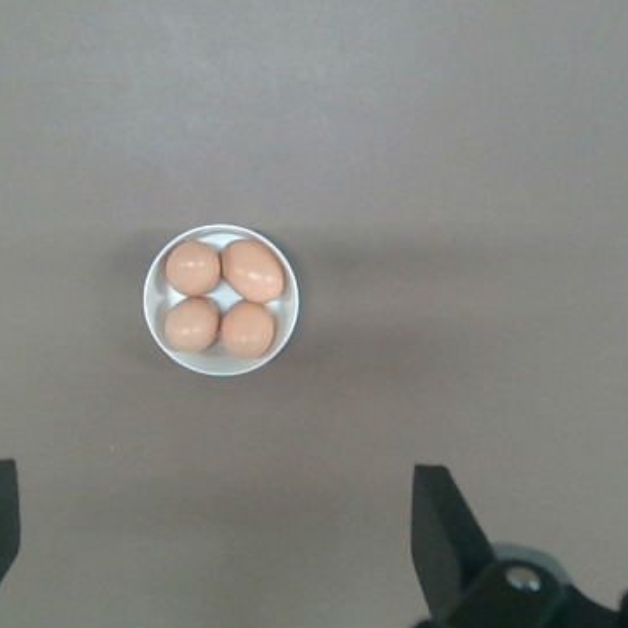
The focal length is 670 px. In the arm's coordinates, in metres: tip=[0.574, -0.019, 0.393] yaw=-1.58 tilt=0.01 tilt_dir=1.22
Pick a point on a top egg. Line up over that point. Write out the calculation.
Top egg: pixel (195, 261)
Going straight down, the gripper lands at: (252, 262)
Offset right in the picture ≈ -0.043 m
Offset up in the picture ≈ 0.003 m
Picture right, in the arm's axes = (cos(yaw), sin(yaw)) = (cos(-1.58), sin(-1.58)) = (-0.009, -1.000)
Picture up, in the arm's axes = (-sin(yaw), cos(yaw)) = (1.000, -0.009)
Move = offset right × picture right + offset up × picture up = -0.043 × (-0.009, -1.000) + 0.003 × (1.000, -0.009) = (0.003, 0.043) m
New position = tip + move = (0.574, -0.019) + (0.003, 0.043) = (0.577, 0.024) m
Distance to move = √(0.003² + 0.043²) = 0.043 m
Lined up to begin with (within 0.02 m)? 0.043 ≥ 0.02, so no
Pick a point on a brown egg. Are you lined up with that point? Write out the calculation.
Brown egg: pixel (252, 269)
Going straight down, the gripper lands at: (252, 262)
Offset right in the picture ≈ 0.000 m
Offset up in the picture ≈ -0.006 m
Picture right, in the arm's axes = (cos(yaw), sin(yaw)) = (cos(-1.58), sin(-1.58)) = (-0.009, -1.000)
Picture up, in the arm's axes = (-sin(yaw), cos(yaw)) = (1.000, -0.009)
Move = offset right × picture right + offset up × picture up = 0.000 × (-0.009, -1.000) + (-0.006) × (1.000, -0.009) = (-0.006, 0.000) m
New position = tip + move = (0.574, -0.019) + (-0.006, 0.000) = (0.568, -0.019) m
Distance to move = √((-0.006)² + 0.000²) = 0.006 m
Lined up (within 0.02 m)? 0.006 < 0.02, so yes
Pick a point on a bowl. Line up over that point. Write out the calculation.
Bowl: pixel (160, 295)
Going straight down, the gripper lands at: (252, 262)
Offset right in the picture ≈ -0.074 m
Offset up in the picture ≈ -0.028 m
Picture right, in the arm's axes = (cos(yaw), sin(yaw)) = (cos(-1.58), sin(-1.58)) = (-0.009, -1.000)
Picture up, in the arm's axes = (-sin(yaw), cos(yaw)) = (1.000, -0.009)
Move = offset right × picture right + offset up × picture up = -0.074 × (-0.009, -1.000) + (-0.028) × (1.000, -0.009) = (-0.027, 0.074) m
New position = tip + move = (0.574, -0.019) + (-0.027, 0.074) = (0.547, 0.055) m
Distance to move = √((-0.027)² + 0.074²) = 0.079 m
Lined up to begin with (within 0.02 m)? 0.079 ≥ 0.02, so no
